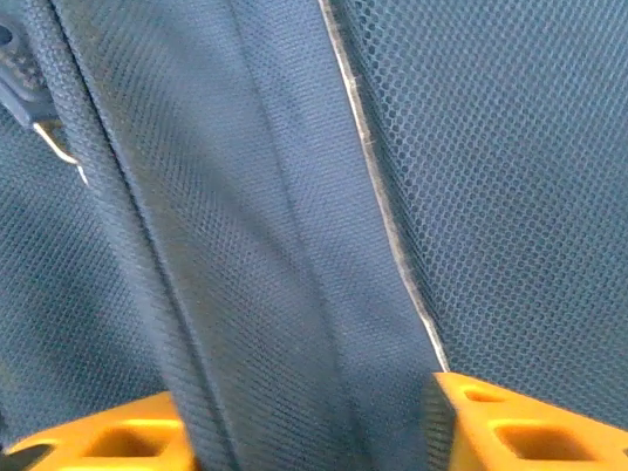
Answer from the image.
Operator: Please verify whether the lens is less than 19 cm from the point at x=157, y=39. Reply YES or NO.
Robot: YES.
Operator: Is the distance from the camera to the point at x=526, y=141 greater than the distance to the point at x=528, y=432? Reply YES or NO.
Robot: YES.
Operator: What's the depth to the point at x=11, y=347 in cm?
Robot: 9.2
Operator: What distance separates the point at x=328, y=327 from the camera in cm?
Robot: 10.2
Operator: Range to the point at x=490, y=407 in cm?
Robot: 7.4
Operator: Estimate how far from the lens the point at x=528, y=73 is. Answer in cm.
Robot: 10.8
